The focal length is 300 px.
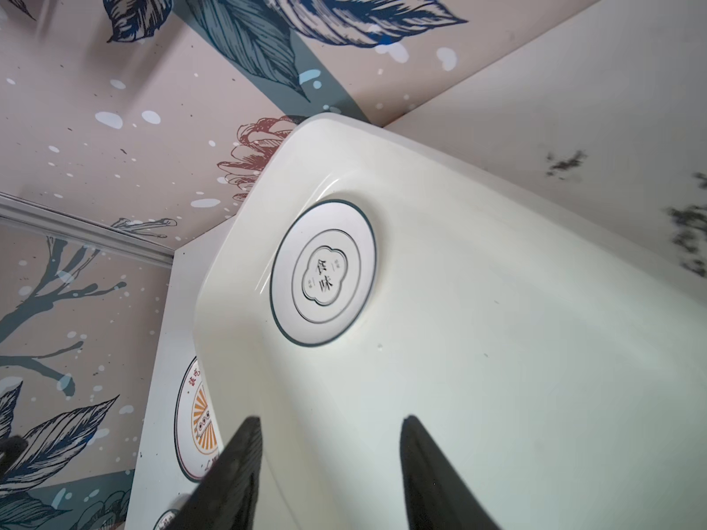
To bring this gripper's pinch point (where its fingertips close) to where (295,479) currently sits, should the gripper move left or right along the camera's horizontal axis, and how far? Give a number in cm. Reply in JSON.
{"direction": "left", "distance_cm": 5.1}

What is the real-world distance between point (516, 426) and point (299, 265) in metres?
0.289

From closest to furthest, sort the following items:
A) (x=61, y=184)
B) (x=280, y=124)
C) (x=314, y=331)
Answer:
(x=314, y=331) → (x=280, y=124) → (x=61, y=184)

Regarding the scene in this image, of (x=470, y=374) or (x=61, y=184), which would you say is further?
(x=61, y=184)

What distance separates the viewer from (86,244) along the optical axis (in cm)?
62.6

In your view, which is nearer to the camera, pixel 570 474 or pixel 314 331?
pixel 570 474

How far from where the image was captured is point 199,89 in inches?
14.32

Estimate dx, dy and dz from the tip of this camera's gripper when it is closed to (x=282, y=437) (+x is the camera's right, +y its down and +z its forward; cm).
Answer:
(-7.3, 13.2, 23.8)

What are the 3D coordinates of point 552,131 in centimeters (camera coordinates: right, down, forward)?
(17.5, -11.1, 27.8)

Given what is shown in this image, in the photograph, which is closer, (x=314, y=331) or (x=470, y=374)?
(x=470, y=374)

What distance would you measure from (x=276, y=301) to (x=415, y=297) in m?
0.196

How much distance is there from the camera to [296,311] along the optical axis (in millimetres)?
388

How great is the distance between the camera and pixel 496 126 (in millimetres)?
310

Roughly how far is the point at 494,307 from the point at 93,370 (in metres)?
0.773

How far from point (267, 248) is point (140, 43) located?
267 millimetres

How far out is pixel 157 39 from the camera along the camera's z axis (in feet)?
1.011

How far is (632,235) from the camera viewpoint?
0.751 feet

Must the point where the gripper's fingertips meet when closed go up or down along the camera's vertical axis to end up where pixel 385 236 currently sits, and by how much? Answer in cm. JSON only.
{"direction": "up", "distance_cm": 8.0}

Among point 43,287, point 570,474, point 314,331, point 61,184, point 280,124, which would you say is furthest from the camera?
point 43,287

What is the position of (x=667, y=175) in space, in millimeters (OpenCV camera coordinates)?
(219, -59, 226)

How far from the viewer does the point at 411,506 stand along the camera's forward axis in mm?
86

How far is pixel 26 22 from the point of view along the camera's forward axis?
0.283 m

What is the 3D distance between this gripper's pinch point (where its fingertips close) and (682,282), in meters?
0.166

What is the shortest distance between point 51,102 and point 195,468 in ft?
1.741

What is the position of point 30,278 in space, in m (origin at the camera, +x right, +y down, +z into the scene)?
(-0.642, 0.026, 0.542)

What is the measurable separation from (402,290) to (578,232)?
16.8 cm

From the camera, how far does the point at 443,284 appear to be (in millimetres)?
293
